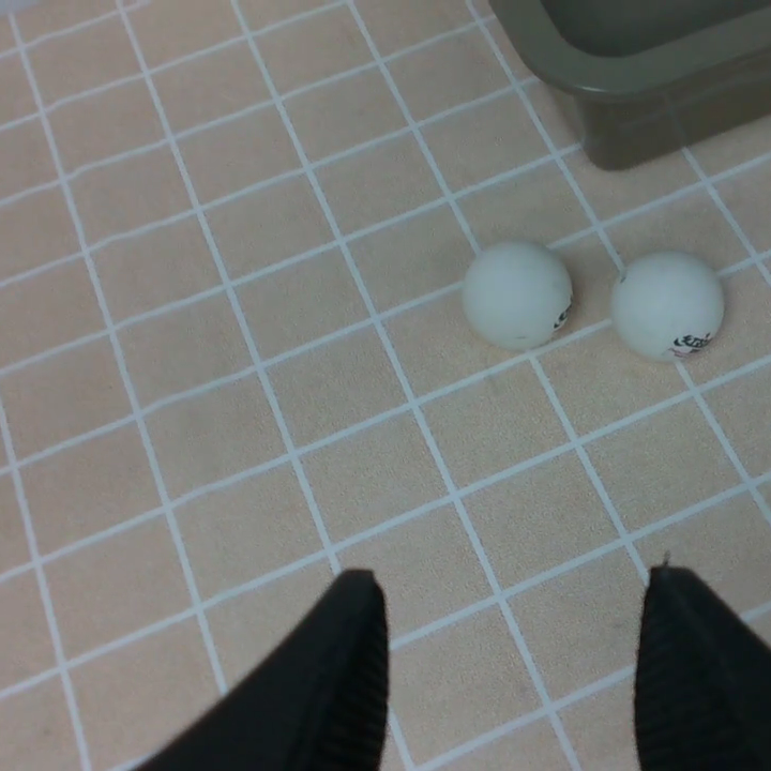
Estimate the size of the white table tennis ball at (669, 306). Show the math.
True size ≈ 3.8 cm
Opposite edges: (610, 306), (723, 306)
Size in pixels = 723 - 610 = 113 px
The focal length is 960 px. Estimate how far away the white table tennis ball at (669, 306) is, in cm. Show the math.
Depth = focal length * true size / size in pixels = 960 * 3.8 / 113 = 32.3 cm
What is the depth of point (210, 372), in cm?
36.8
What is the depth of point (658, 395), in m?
0.35
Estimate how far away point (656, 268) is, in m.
0.33
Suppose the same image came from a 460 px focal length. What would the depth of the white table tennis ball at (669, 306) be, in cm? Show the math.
Depth = focal length * true size / size in pixels = 460 * 3.8 / 113 = 15.5 cm
